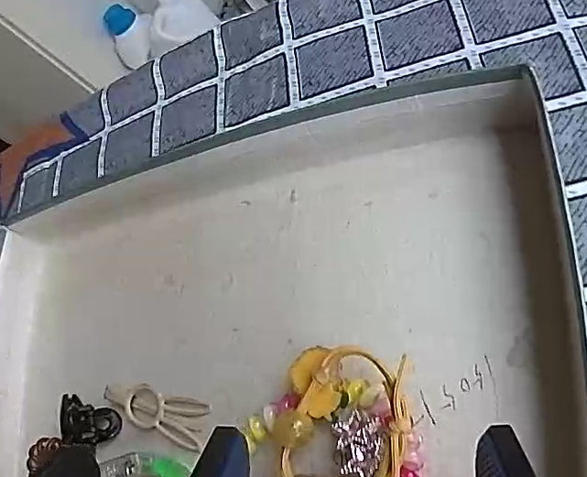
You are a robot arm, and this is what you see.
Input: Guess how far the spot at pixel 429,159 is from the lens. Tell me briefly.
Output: Close to 21.4 centimeters.
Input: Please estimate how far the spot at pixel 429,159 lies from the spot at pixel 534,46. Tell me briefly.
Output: I get 7.0 centimeters.
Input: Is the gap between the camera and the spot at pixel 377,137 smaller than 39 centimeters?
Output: Yes.
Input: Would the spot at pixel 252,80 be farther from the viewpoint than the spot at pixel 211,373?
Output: Yes.
